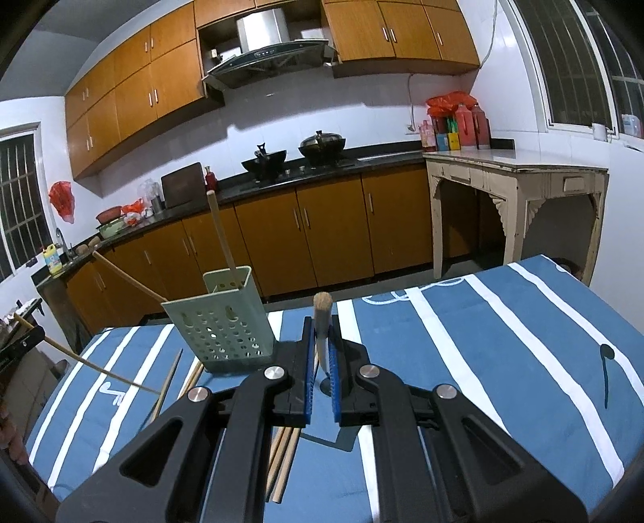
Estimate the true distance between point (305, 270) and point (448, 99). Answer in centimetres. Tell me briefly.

Close to 174 centimeters.

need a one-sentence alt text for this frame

A robot gripper reaches over a cloth-covered surface holding a plastic basket and wooden sticks, in a kitchen with brown cabinets.

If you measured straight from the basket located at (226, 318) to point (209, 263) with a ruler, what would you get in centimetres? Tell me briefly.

Straight line: 139 centimeters.

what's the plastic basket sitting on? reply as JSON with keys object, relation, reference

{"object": "plastic basket", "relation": "on", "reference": "blue and white striped cloth"}

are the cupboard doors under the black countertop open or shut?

The cupboard doors under the countertop look shut.

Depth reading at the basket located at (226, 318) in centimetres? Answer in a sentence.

It's 30 centimeters away.

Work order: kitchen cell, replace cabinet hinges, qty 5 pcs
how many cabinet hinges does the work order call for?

The work order calls for 5 pcs of cabinet hinges.

